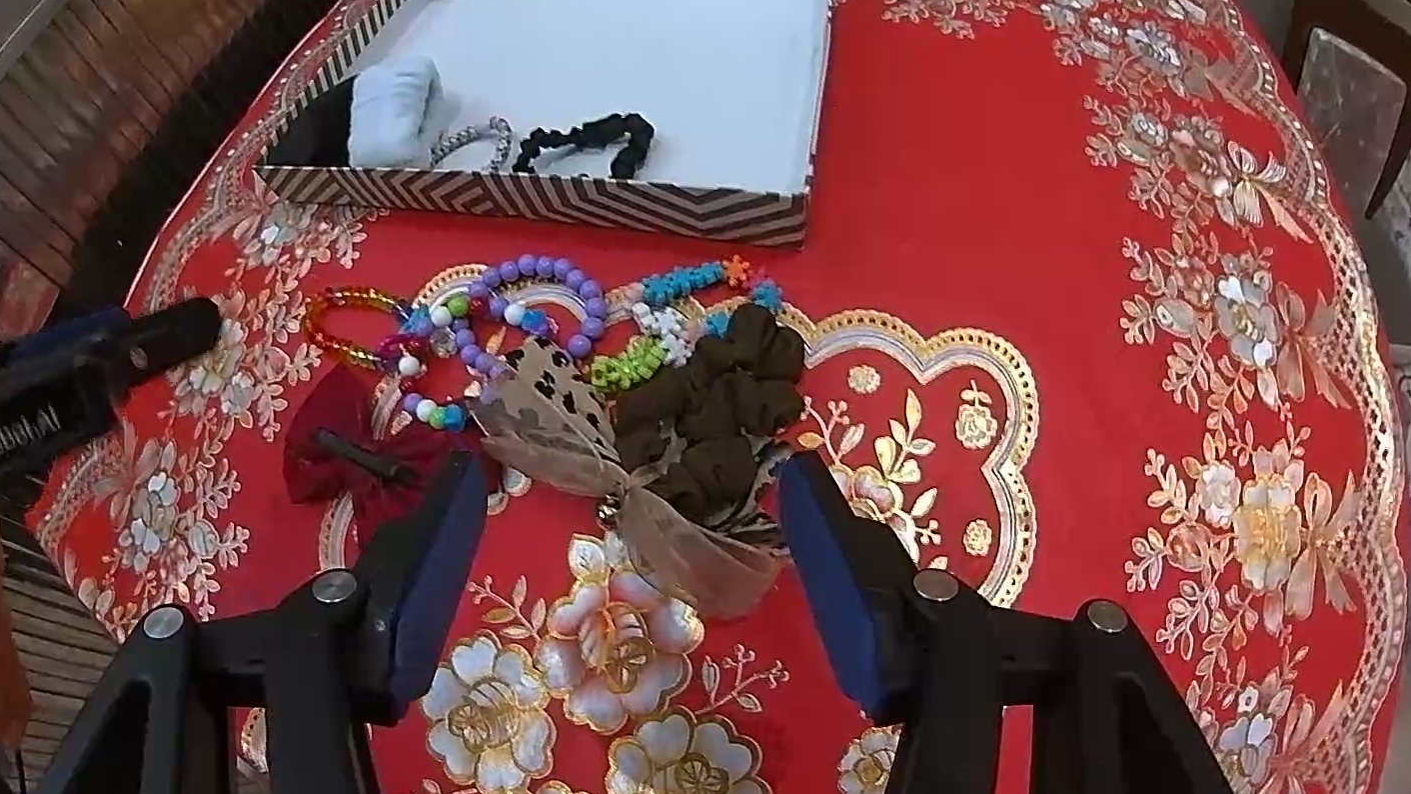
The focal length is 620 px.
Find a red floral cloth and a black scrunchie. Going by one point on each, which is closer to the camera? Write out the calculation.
Red floral cloth: at (1075, 209), depth: about 23.3 cm
Black scrunchie: at (604, 132), depth: about 30.2 cm
Compare the depths: 23.3 < 30.2
Answer: red floral cloth
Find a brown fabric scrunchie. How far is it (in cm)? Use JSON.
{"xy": [730, 394], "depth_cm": 20.8}
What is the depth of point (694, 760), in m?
0.17
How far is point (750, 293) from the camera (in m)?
0.25
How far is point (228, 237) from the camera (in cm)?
36.5
